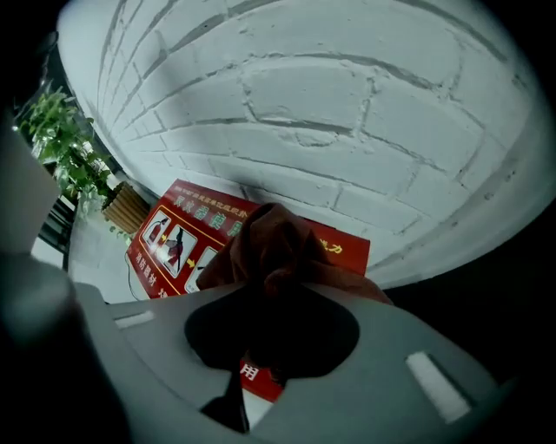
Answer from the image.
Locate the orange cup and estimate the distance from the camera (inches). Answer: No orange cup in view, so I can't say.
